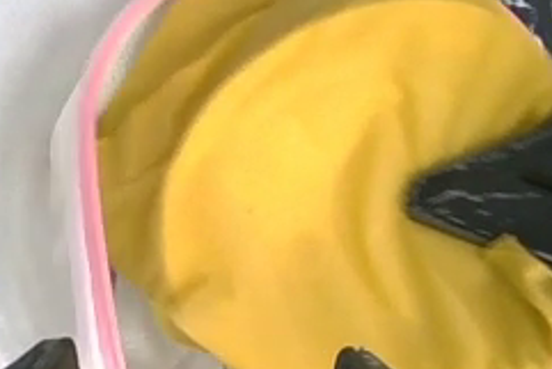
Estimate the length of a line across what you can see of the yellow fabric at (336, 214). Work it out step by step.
Actual span ~ 12.9 cm
Edges: (204, 347), (523, 27)
Apparent span = sqrt((523 - 204)**2 + (347 - 27)**2) = 452 px
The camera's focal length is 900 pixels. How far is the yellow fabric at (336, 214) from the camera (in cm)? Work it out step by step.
Depth = focal length * actual span / apparent span = 900 * 12.9 / 452 = 25.7 cm
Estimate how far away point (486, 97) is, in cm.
26.2
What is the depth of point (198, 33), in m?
0.258
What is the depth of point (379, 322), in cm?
26.5
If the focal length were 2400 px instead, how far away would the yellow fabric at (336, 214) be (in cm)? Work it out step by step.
Depth = focal length * actual span / apparent span = 2400 * 12.9 / 452 = 68.5 cm
